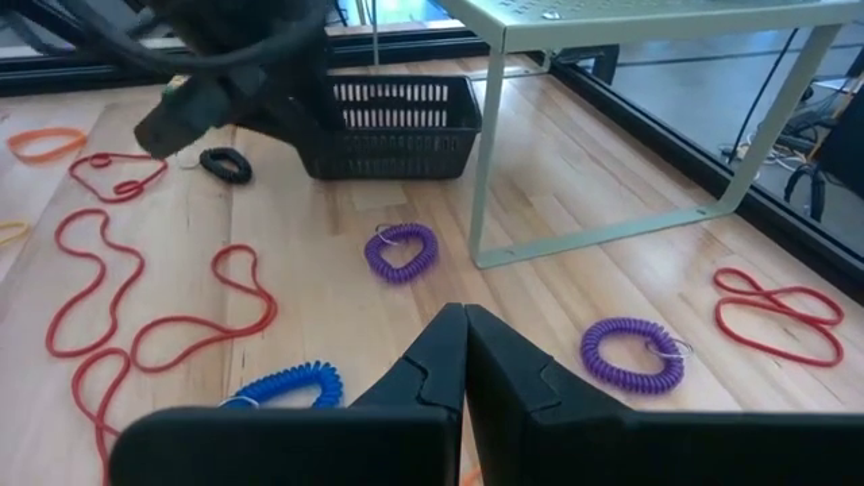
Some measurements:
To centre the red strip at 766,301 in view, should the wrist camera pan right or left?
Right.
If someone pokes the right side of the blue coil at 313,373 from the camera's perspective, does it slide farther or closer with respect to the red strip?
Farther.
